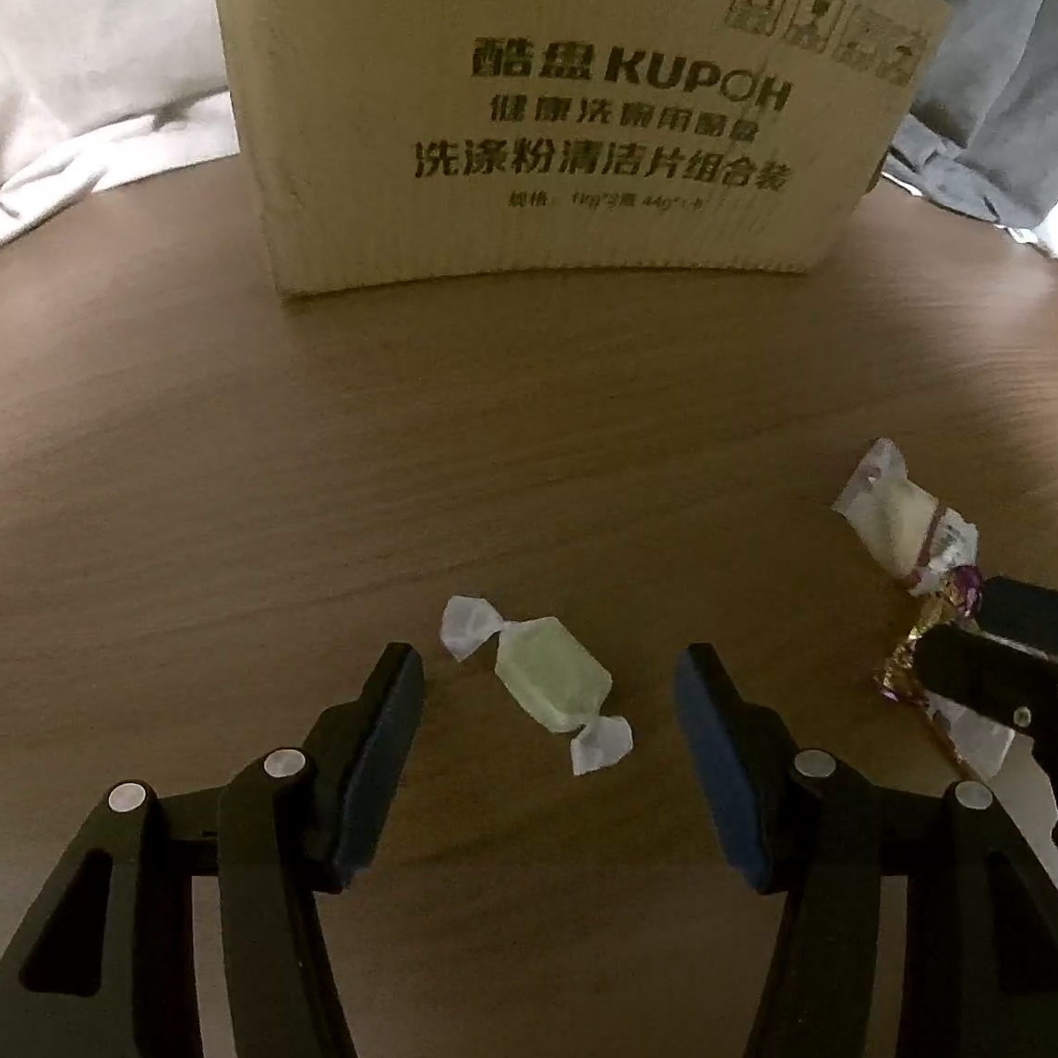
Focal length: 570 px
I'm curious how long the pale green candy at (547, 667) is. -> 1.1 in
